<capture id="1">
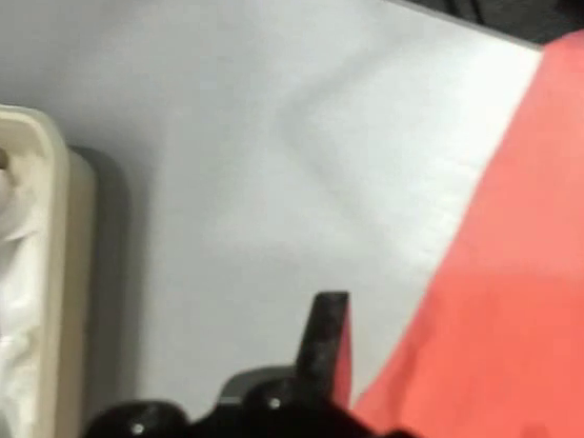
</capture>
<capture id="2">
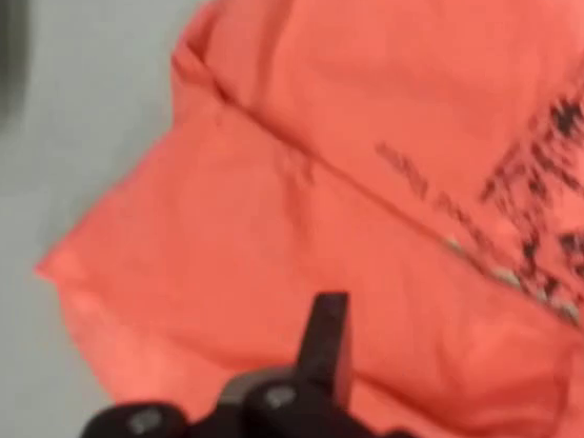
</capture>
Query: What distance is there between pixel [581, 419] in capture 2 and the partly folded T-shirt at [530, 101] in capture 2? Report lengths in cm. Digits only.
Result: 13.8
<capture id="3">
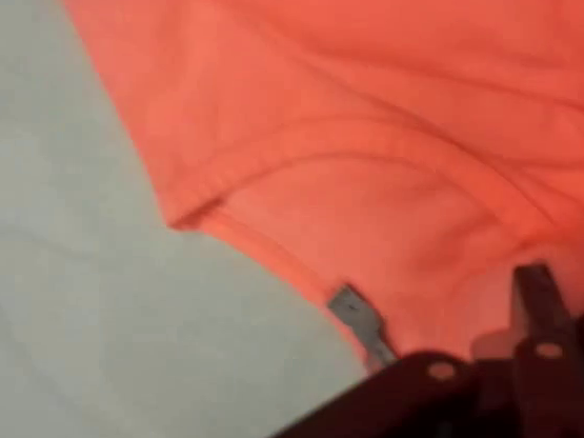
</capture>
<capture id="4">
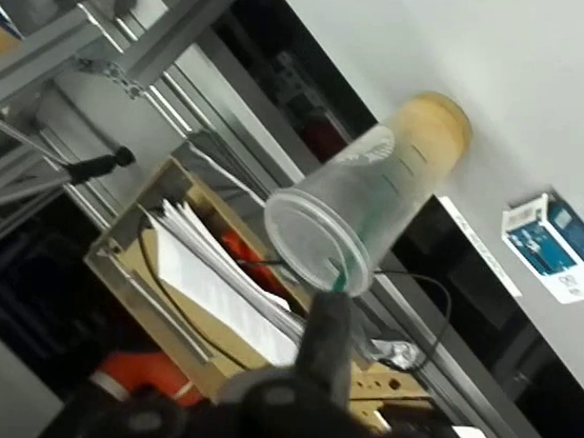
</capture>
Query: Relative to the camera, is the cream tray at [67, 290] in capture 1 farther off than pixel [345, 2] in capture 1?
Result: yes
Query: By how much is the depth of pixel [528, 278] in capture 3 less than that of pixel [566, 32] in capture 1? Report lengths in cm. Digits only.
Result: 89.4
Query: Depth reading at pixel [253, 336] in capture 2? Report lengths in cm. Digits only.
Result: 39.4
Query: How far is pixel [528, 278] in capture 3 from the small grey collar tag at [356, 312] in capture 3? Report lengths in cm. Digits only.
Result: 12.4
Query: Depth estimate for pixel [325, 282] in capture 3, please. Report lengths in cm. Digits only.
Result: 27.8
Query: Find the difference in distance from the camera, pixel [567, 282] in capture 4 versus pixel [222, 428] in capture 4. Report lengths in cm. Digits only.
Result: 55.6
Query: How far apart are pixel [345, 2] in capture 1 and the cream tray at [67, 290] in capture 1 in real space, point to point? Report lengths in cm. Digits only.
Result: 20.3
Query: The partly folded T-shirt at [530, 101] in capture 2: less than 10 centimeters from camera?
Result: no
